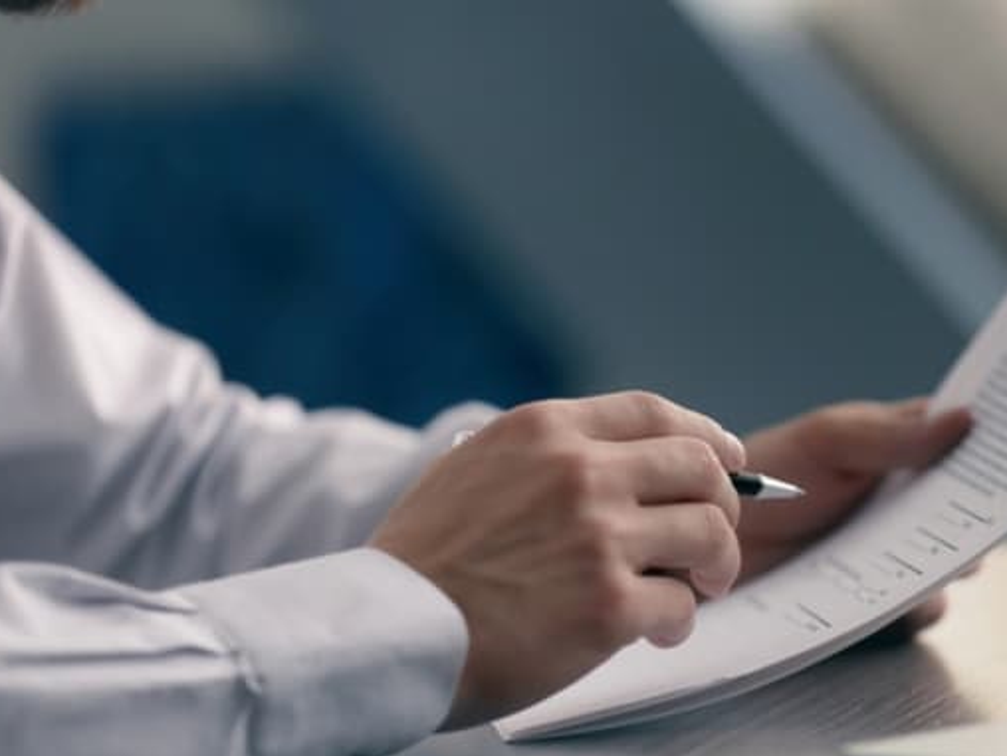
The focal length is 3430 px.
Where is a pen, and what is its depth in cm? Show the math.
Location: (738, 479)
Opposite edges: (452, 435), (801, 495)
Span in the image = √((801 - 452)² + (495 - 435)²) = 354 px
Physical span ≈ 10.3 cm
Depth = focal length × physical span / span in the image = 3430 × 10.3 / 354 = 99.8 cm
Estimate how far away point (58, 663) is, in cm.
87.5
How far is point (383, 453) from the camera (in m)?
1.275
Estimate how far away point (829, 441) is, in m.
1.144
